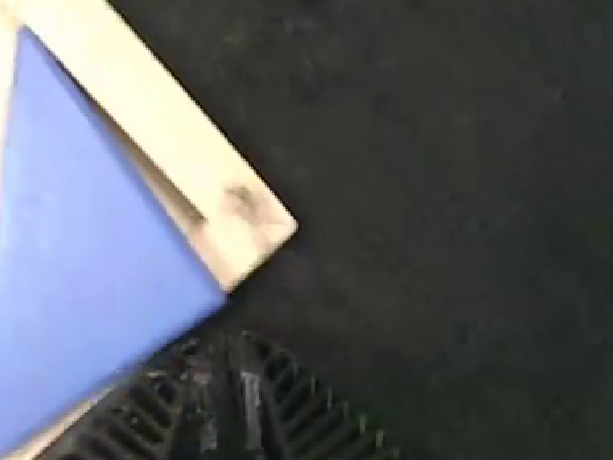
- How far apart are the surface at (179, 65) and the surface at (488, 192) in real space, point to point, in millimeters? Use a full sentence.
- The vector from the surface at (179, 65) to the surface at (488, 192) has a length of 59 millimeters.
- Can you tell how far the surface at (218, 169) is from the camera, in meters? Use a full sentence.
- The distance from the camera to the surface at (218, 169) is 0.118 meters.
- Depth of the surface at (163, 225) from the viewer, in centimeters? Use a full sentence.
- The surface at (163, 225) is at a depth of 11.3 centimeters.
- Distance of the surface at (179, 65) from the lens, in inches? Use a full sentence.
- The z-distance from the camera to the surface at (179, 65) is 4.6 inches.
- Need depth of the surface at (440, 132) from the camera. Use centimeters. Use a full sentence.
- Seen from the camera, the surface at (440, 132) lies at a depth of 13.0 centimeters.
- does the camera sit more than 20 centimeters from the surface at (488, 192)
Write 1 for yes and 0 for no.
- 0
